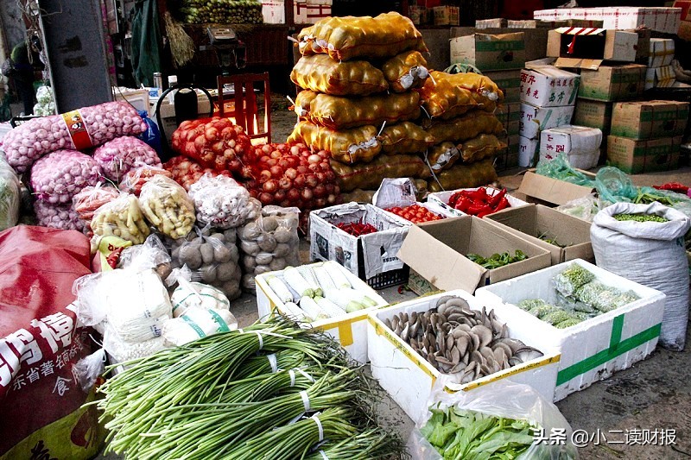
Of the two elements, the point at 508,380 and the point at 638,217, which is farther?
the point at 638,217

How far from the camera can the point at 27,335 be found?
7.57 feet

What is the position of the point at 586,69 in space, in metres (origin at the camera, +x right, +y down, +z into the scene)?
(3.19, -2.13, 7.21)

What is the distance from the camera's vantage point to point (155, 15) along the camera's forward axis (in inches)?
380

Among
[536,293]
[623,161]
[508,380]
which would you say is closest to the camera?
[508,380]

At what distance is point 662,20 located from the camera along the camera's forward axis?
30.1 ft

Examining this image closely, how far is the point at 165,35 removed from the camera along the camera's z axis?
988 cm

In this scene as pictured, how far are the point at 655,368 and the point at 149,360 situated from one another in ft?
9.19

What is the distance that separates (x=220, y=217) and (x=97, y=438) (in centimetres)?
165

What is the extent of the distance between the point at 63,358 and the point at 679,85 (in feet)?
29.1

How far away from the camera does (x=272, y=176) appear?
479 centimetres

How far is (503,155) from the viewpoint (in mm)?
7156

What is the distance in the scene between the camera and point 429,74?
5453mm

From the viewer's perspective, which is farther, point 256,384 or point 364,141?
point 364,141

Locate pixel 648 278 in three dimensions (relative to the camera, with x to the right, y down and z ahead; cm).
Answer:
(183, 29, 329)

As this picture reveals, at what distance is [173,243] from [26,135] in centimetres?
147

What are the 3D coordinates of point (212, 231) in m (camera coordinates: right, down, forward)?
(-0.95, 0.01, 3.89)

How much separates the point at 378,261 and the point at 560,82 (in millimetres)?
4441

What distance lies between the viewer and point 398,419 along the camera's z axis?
2.81 meters

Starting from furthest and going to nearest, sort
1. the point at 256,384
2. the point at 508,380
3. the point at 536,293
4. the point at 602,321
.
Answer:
the point at 536,293 > the point at 602,321 > the point at 508,380 > the point at 256,384

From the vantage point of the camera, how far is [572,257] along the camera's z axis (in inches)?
143

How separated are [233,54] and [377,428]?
6.70 meters

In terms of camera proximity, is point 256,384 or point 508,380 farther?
point 508,380
